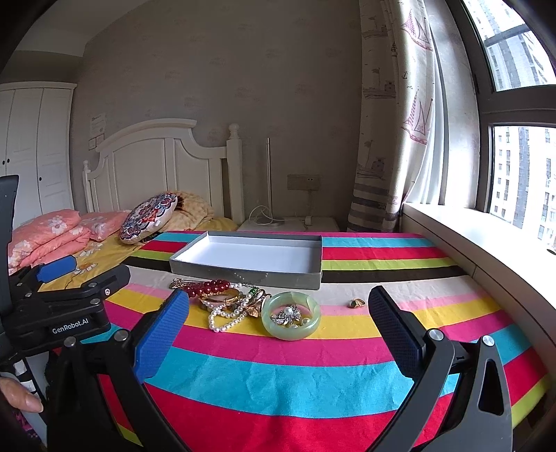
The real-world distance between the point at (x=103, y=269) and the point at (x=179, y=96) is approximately 113.0 cm.
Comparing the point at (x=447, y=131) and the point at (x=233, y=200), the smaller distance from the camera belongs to the point at (x=447, y=131).
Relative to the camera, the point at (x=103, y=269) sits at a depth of 66.6 cm.
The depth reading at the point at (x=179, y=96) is 109.7 cm.
